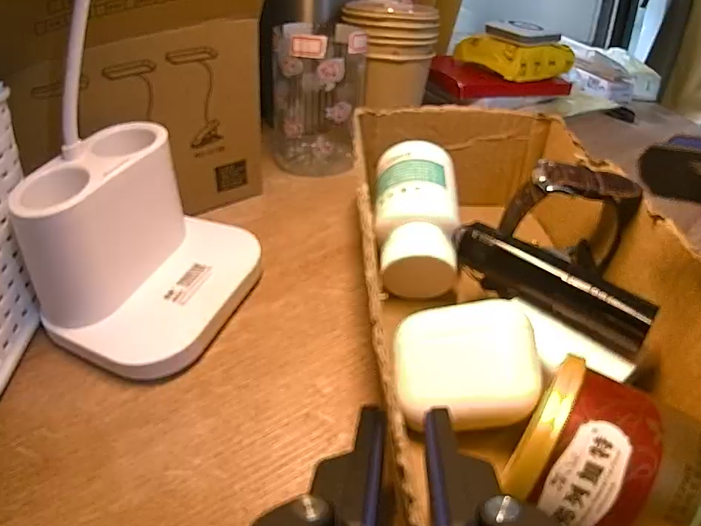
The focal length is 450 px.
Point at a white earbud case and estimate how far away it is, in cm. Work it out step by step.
Position in the image: (465, 361)
Endpoints: (458, 305), (478, 430)
Apparent span = √((478 - 458)² + (430 - 305)²) = 127 px
True span ≈ 4.5 cm
Depth = focal length · true span / apparent span = 450 · 4.5 / 127 = 15.9 cm
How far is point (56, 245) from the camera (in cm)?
14.1
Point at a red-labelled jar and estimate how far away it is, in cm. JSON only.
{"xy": [621, 470], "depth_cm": 9.5}
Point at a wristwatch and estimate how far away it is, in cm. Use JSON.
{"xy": [587, 188], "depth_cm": 17.5}
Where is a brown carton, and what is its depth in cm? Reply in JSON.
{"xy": [145, 76], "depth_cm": 18.7}
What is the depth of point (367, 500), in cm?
8.3
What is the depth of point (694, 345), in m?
0.147
